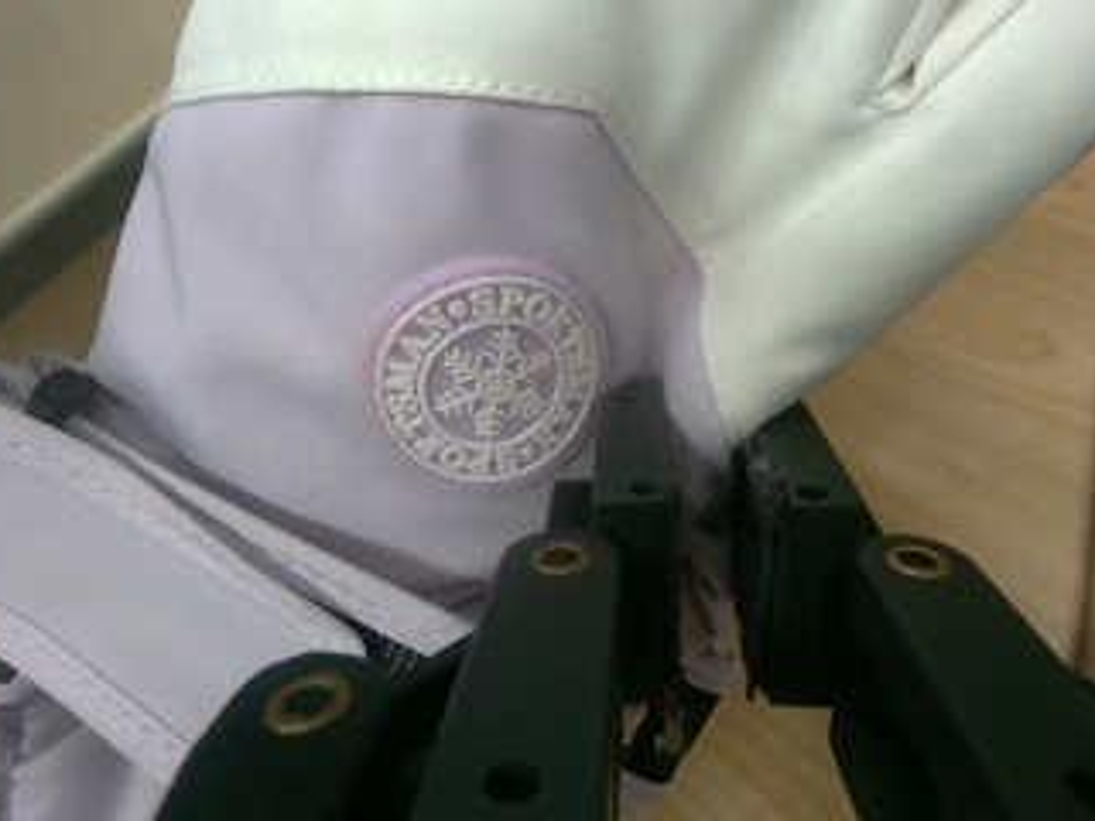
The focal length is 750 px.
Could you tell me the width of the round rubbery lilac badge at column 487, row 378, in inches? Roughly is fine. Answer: 1 in
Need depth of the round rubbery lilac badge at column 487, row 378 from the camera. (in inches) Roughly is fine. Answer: 3 in
